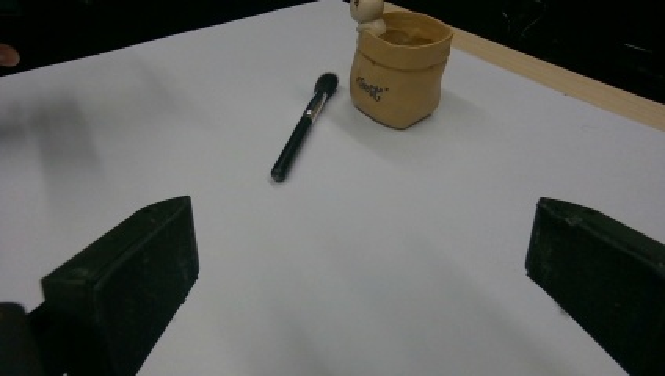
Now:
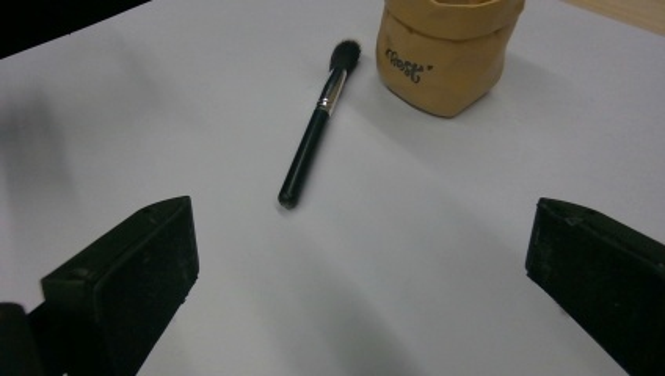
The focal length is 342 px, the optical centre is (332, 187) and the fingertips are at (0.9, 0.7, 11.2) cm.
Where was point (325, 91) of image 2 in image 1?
[310, 105]
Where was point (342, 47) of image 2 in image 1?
[324, 77]
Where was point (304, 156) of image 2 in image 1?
[292, 146]
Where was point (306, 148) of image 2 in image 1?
[294, 141]
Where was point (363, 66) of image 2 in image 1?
[339, 93]
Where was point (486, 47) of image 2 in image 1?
[425, 77]
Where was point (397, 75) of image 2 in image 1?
[364, 97]
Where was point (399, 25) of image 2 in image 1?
[365, 60]
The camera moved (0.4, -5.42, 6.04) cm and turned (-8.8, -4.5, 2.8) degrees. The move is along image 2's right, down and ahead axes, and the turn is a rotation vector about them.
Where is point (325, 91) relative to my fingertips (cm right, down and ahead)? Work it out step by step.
In image 1: (310, 105)
Lens distortion: small
Corrected for the turn = (310, 105) rotated by (8.8, 4.5, -2.8) degrees = (331, 48)
Disparity in y = 48 - 91 = -43 px
Pixels from centre = 48 - 187 = -139 px
Depth = (focal length · move down - pixels from centre · move ahead) / disparity = (342 · (-5.42) - (-139) · 6.04) / (-43) = (-1853.64 - (-839.56)) / (-43) = -1014.08 / (-43) = 23.6 cm
Right of the camera = (x - centre x) · depth / focal length = (325 - 332) · 23.6 / 342 = -0.5 cm
Down from the camera = (y - centre y) · depth / focal length = (91 - 187) · 23.6 / 342 = -6.6 cm
From the fingertips = (right, down, depth) - fingertips = (-0.5, -6.6, 23.6) - (0.9, 0.7, 11.2) = (-1.4, -7.3, 12.4) cm
Is that point where the fingertips would close? no
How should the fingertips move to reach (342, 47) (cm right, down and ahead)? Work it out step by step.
In image 1: (324, 77)
Lens distortion: small
Corrected for the turn = (324, 77) rotated by (8.8, 4.5, -2.8) degrees = (344, 15)
Disparity in y = 15 - 47 = -32 px
Pixels from centre = 15 - 187 = -172 px
Depth = (focal length · move down - pixels from centre · move ahead) / disparity = (342 · (-5.42) - (-172) · 6.04) / (-32) = (-1853.64 - (-1038.88)) / (-32) = -814.76 / (-32) = 25.5 cm
Right of the camera = (x - centre x) · depth / focal length = (342 - 332) · 25.5 / 342 = 0.7 cm
Down from the camera = (y - centre y) · depth / focal length = (47 - 187) · 25.5 / 342 = -10.4 cm
From the fingertips = (right, down, depth) - fingertips = (0.7, -10.4, 25.5) - (0.9, 0.7, 11.2) = (-0.2, -11.1, 14.3) cm
Is that point where the fingertips would close? no
